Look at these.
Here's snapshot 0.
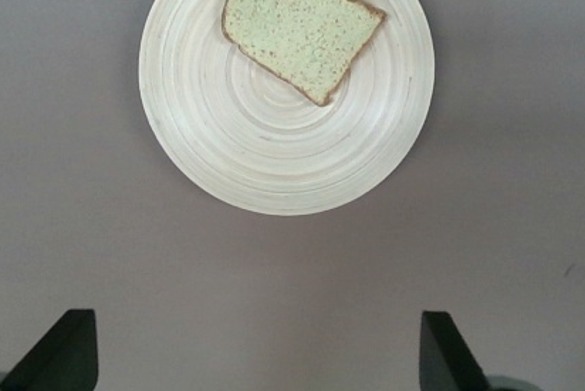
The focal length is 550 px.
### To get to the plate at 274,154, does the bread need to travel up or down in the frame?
Down

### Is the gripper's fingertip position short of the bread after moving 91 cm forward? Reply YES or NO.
NO

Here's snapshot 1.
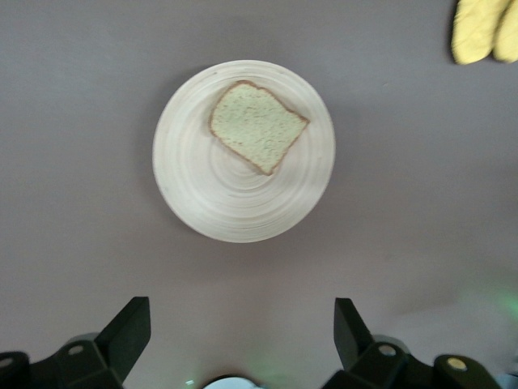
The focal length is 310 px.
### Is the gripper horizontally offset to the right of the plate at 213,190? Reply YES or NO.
YES

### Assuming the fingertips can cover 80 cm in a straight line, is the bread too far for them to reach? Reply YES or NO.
NO

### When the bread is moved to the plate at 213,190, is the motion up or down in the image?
Down

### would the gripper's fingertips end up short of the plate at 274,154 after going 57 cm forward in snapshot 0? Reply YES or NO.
NO

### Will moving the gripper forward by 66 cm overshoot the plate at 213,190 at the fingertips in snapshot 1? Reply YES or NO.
YES

